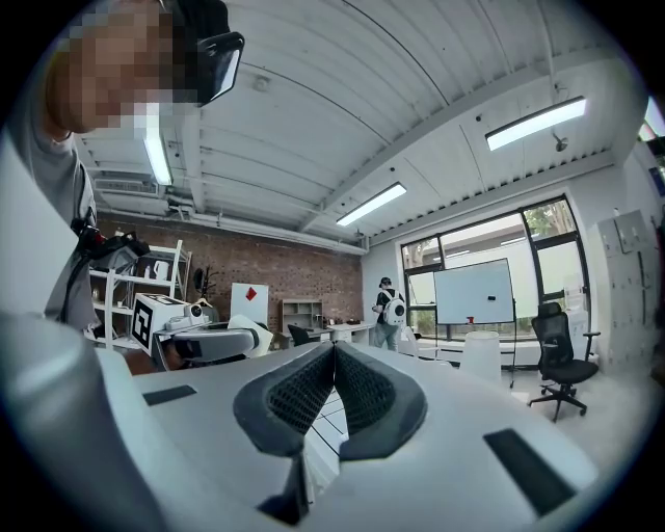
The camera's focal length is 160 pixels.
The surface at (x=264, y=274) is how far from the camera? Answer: about 2834 millimetres
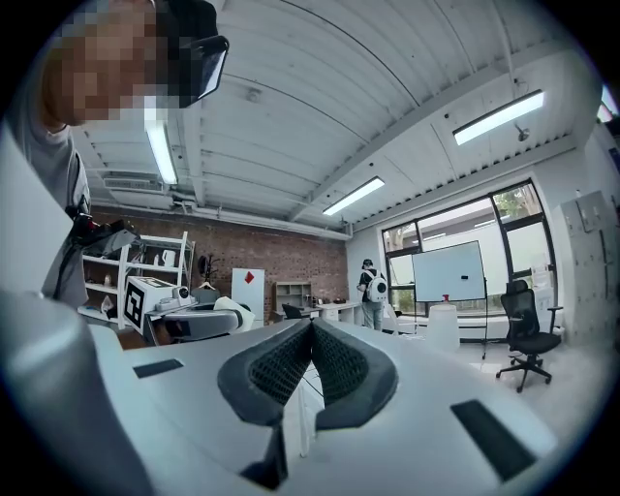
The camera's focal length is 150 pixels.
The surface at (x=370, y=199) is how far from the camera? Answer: about 2862 millimetres
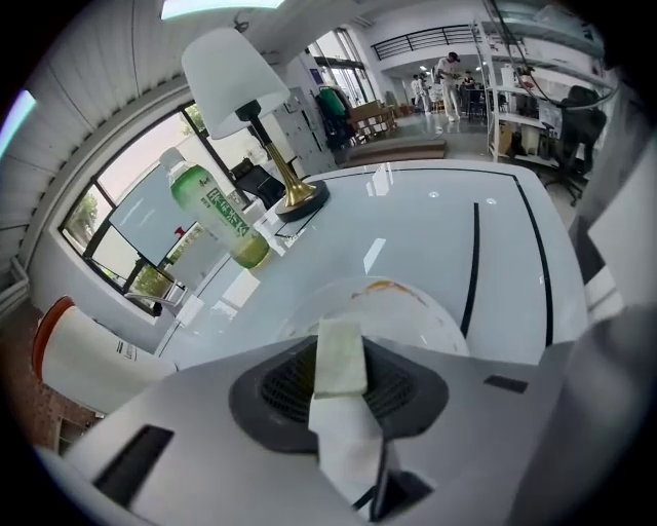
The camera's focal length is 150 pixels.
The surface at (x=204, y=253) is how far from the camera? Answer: about 2018 millimetres
